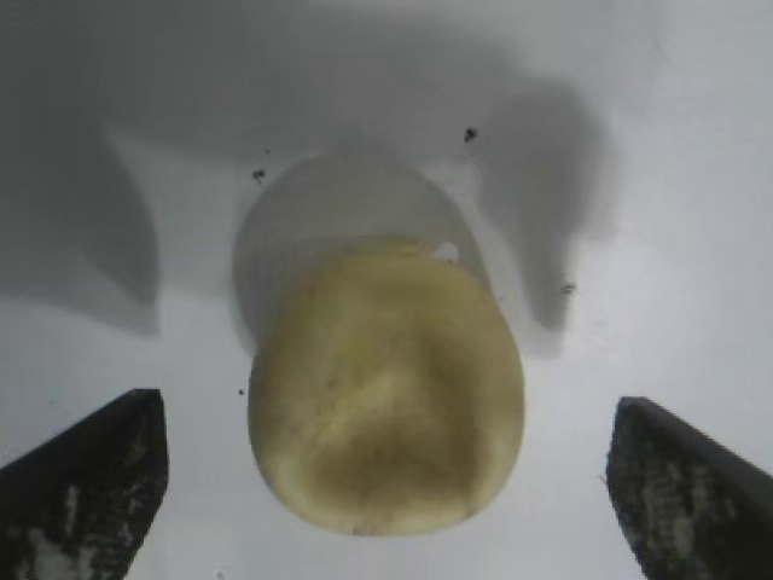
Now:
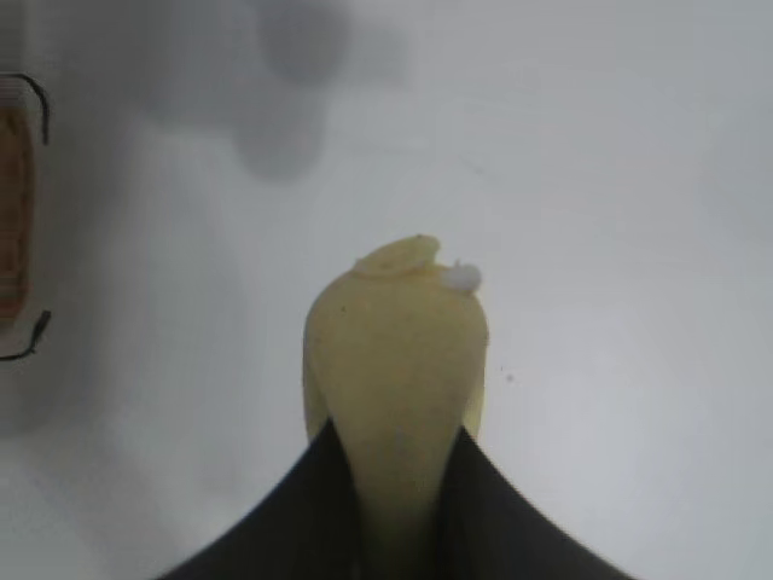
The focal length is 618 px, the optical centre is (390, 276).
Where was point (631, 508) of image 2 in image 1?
out of view
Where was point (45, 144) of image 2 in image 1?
out of view
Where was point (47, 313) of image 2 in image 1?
out of view
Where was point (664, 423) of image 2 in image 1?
out of view
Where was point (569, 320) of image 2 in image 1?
[655, 92]
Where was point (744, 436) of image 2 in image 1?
out of view
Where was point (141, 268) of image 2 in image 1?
out of view
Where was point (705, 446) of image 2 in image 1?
out of view
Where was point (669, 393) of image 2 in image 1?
out of view
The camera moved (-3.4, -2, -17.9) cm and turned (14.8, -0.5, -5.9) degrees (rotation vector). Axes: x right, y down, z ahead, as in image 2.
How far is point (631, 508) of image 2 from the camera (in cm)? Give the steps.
In image 1: out of view, so can't triangulate
Estimated depth ≈ 31.2 cm
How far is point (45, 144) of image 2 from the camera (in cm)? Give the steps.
In image 1: out of view, so can't triangulate
Estimated depth ≈ 29.6 cm
